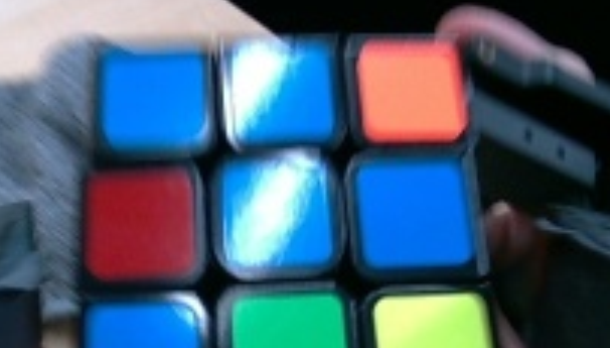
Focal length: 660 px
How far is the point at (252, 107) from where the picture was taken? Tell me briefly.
Close to 9.2 centimeters.

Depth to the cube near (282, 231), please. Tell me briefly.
About 8.7 centimeters from the camera.

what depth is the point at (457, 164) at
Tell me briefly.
I'd say 9.1 centimeters.

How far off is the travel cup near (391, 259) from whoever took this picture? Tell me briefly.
The camera can't see the travel cup from here.

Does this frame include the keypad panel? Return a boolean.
false

